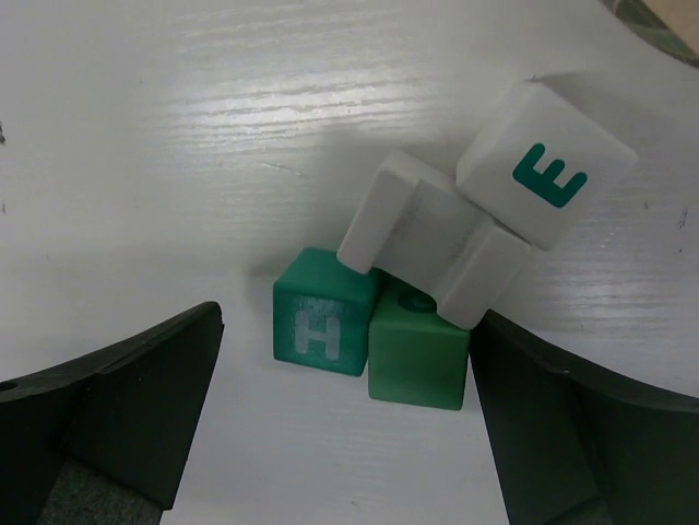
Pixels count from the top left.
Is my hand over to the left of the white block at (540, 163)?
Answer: yes
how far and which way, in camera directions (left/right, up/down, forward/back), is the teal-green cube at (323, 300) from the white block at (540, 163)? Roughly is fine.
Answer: left: 0.05 m / down: 0.03 m / forward: 0.03 m
